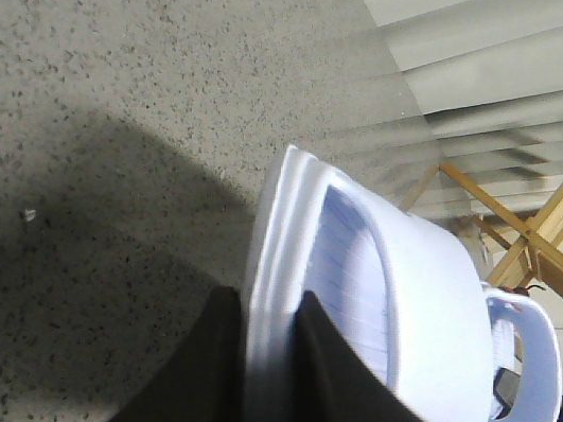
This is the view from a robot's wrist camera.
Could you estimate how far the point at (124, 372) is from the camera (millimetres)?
193
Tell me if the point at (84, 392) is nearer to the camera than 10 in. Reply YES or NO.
YES
